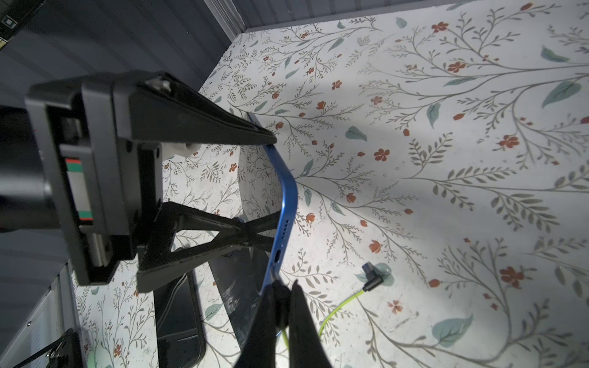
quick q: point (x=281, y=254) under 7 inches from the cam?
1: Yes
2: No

1

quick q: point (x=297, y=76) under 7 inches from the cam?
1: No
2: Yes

1

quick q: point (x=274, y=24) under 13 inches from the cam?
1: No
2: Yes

1

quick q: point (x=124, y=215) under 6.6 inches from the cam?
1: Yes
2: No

1

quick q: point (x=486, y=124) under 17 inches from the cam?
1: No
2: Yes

2

